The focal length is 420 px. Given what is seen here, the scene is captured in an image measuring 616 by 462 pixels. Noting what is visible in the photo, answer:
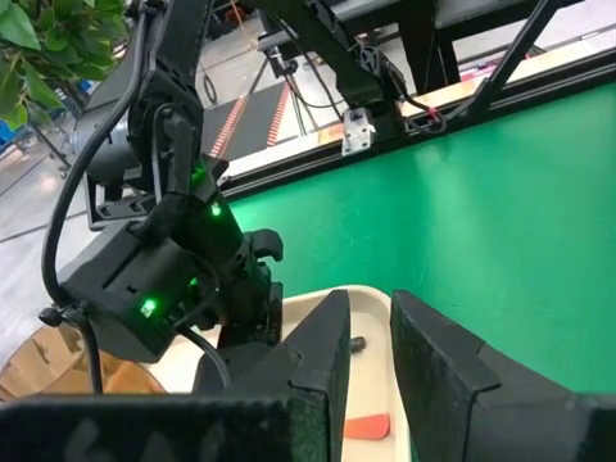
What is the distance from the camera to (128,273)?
0.26 m

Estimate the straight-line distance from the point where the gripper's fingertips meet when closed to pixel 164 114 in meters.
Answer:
0.23

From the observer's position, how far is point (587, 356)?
34.9 cm

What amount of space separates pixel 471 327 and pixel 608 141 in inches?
14.65

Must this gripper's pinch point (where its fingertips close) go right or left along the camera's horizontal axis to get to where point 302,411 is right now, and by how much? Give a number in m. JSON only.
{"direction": "left", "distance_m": 0.017}

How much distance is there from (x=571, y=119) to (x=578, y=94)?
9.0 cm

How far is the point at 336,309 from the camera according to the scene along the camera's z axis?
0.09 metres

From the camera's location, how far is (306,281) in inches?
23.21

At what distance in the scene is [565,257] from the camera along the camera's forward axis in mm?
441

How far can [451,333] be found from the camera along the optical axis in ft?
0.25

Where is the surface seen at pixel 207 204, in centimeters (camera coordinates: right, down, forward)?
(-6.9, -1.8, 29.2)

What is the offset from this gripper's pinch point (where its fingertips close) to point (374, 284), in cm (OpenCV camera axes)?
(6.9, 4.8, 42.1)

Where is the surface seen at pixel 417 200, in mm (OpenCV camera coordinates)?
(170, -46, 635)

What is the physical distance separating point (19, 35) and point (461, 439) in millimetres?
388

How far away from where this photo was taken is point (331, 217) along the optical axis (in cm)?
69.7

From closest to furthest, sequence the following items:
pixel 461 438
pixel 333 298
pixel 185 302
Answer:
pixel 461 438
pixel 333 298
pixel 185 302

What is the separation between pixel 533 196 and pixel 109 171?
19.79 inches

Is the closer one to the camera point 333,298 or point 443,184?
point 333,298

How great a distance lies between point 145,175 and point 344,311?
0.23 metres

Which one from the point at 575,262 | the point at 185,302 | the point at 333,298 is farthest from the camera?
the point at 575,262

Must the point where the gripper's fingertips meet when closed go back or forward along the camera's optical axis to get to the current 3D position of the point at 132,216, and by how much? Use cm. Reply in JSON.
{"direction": "forward", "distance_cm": 17.6}

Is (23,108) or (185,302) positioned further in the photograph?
(23,108)

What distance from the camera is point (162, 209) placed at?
0.27 meters

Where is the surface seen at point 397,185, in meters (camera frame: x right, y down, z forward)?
(0.151, -0.077, 0.696)

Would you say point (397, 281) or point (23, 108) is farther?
point (397, 281)

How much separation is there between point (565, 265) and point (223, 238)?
1.195 ft

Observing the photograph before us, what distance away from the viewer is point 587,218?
47.1cm
